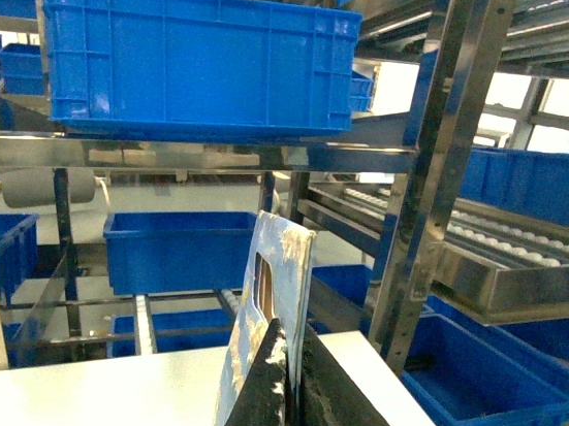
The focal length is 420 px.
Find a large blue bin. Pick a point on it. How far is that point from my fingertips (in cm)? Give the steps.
Where the fingertips would meet: at (285, 335), depth: about 10.0 cm
Large blue bin: at (152, 63), depth: about 51.8 cm
Ahead = object depth - fingertip depth = 51.8 - 10.0 = 41.8 cm
Right of the fingertips: about -13.0 cm
Down from the fingertips: about -24.5 cm
Total distance = sqrt(ahead^2 + right^2 + down^2) = sqrt(41.8^2 + (-13.0)^2 + (-24.5)^2) = 50.2 cm
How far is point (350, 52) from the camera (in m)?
0.58
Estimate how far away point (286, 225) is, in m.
0.11
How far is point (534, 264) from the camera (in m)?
0.88
